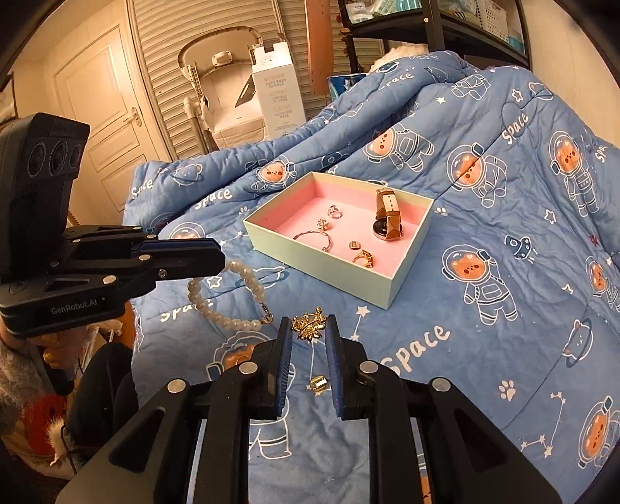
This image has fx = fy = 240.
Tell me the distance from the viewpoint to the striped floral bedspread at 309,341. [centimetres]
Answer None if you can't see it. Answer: None
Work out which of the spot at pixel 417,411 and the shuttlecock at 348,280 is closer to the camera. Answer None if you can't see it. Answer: None
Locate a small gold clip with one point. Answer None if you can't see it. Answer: 319,384
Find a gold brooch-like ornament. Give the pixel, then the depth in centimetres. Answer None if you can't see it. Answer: 309,326, 12.5 centimeters
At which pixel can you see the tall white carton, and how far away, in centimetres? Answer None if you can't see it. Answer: 279,97, 52.9 centimeters
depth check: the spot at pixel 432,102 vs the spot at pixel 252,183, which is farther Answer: the spot at pixel 252,183
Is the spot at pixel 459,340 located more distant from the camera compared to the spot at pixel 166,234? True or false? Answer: false
